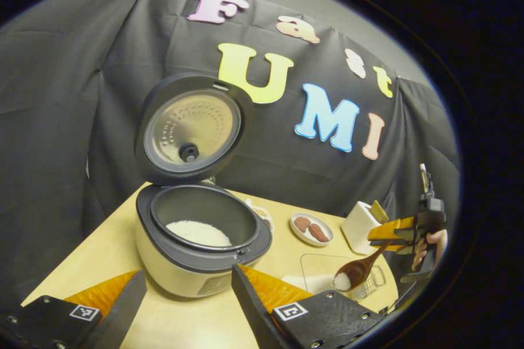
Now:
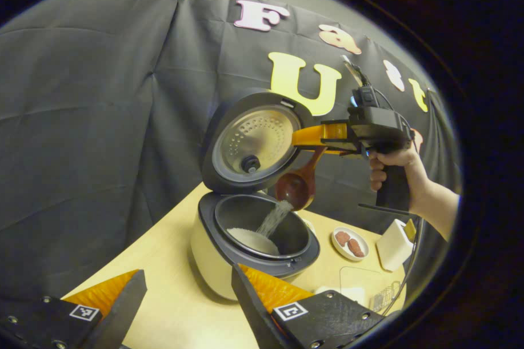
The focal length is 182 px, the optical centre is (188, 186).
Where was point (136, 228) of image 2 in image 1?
[92, 230]
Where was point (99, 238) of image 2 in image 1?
[56, 243]
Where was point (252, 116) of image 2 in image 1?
[184, 102]
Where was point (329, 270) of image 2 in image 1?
[291, 258]
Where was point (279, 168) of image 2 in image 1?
[221, 155]
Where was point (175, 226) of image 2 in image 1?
[122, 223]
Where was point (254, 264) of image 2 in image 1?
[198, 258]
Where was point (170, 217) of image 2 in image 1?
[116, 214]
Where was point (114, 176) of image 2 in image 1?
[63, 177]
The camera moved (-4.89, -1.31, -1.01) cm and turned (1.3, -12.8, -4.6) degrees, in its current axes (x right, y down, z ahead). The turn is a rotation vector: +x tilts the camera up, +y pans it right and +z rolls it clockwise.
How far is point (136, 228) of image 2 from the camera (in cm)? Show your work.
Same point in image 1: (92, 230)
Lens distortion: too large to triangulate
Estimated depth ~ 107.9 cm
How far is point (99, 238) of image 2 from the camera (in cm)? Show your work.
Same point in image 1: (56, 243)
Lens distortion: too large to triangulate
Estimated depth ~ 81.2 cm
